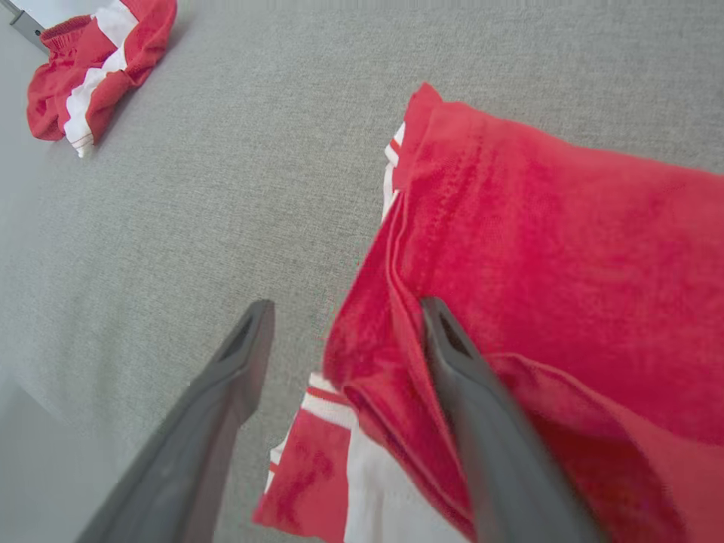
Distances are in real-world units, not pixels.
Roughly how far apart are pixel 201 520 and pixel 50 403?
0.280 meters

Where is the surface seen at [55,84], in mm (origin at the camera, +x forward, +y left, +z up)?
(421, 350, 215)

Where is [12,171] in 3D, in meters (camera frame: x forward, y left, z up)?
(0.855, 0.827, 0.238)

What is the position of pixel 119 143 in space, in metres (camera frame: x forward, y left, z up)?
(0.325, 0.211, 0.112)

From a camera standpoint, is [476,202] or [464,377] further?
[476,202]

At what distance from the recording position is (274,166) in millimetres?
219

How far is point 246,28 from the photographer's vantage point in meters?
0.313

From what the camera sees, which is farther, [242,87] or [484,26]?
[242,87]

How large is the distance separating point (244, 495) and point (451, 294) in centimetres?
13.0

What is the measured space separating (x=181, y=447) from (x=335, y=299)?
110 millimetres

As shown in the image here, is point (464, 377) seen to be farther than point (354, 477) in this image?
No

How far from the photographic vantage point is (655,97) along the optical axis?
0.144 meters

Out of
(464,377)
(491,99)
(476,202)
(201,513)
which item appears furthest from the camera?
(491,99)

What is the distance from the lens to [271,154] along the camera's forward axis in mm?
224

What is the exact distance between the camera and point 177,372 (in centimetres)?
20.1

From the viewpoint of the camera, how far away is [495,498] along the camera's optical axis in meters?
0.059

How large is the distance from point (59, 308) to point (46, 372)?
0.049 m

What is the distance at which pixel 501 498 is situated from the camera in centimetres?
5.8

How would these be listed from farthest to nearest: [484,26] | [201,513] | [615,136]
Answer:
[484,26] → [615,136] → [201,513]

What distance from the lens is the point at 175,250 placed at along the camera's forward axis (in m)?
0.233

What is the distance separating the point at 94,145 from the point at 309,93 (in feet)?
0.823

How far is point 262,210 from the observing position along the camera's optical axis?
210 millimetres

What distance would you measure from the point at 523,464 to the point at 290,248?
152 mm
